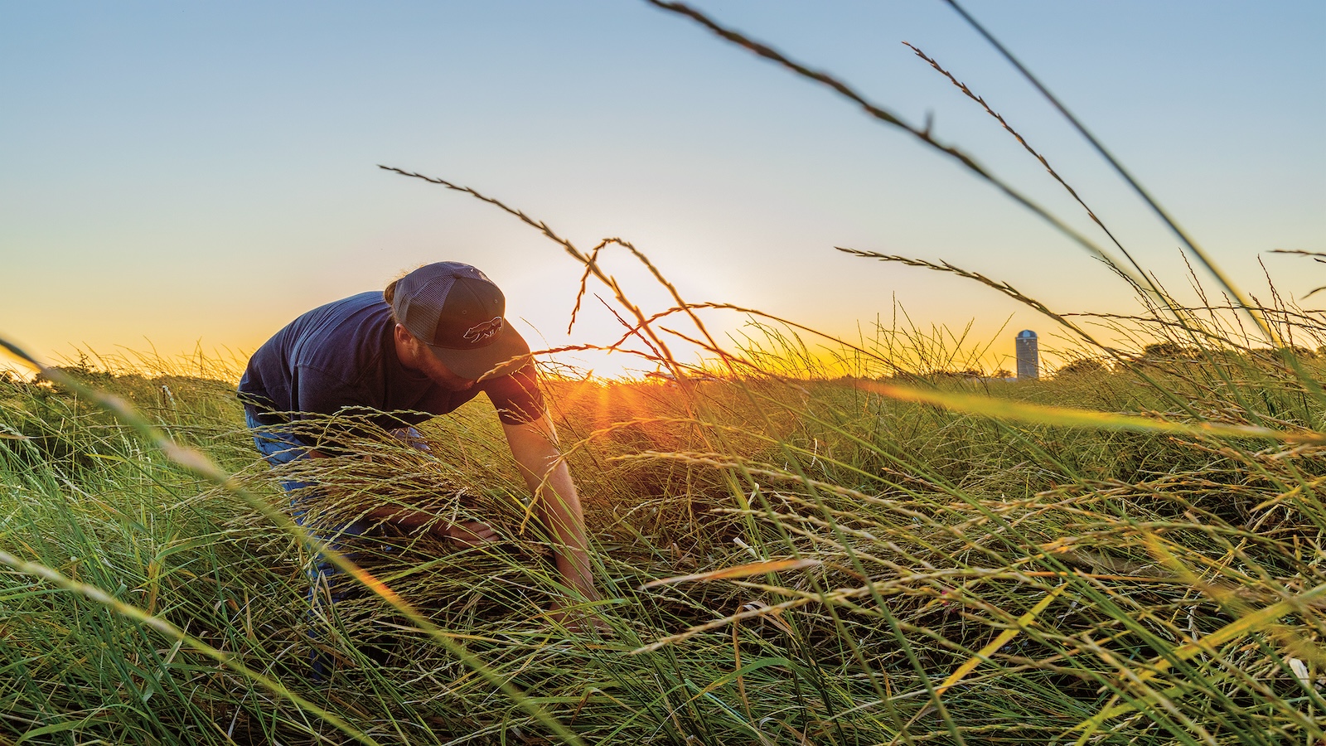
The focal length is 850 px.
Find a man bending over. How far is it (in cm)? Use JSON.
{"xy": [414, 386], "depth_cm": 153.6}
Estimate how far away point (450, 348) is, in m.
1.393
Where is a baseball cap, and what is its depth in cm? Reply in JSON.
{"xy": [459, 319], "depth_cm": 137.6}
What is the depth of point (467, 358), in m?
1.397
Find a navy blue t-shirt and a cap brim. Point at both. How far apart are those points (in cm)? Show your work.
Navy blue t-shirt: at (364, 373), depth ≈ 145.0 cm
Cap brim: at (487, 356), depth ≈ 142.1 cm
Gap across the image ≈ 21.9 cm
Depth gap = 145.0 − 142.1 = 2.9 cm
Total distance = √(gap across the image² + depth gap²) = √(21.9² + 2.9²) = 22.1 cm
